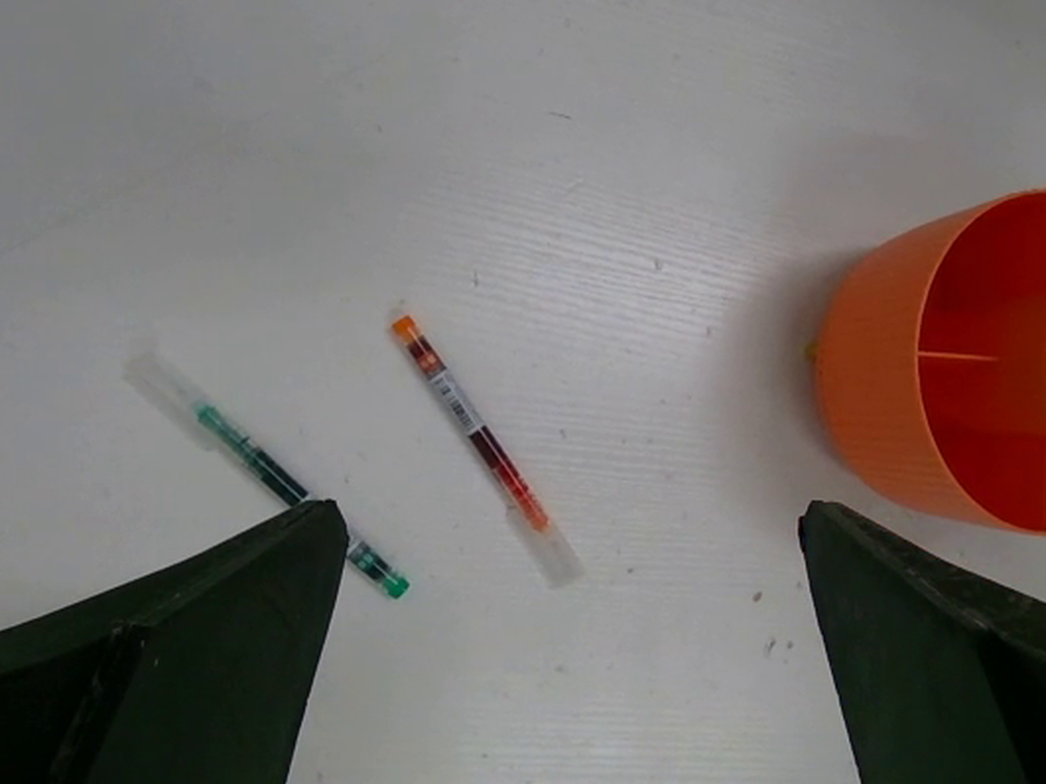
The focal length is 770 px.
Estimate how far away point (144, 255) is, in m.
0.305
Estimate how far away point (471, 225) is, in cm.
34.4
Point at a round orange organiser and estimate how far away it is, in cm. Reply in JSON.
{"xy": [944, 402], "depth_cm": 34.9}
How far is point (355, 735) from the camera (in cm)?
33.4
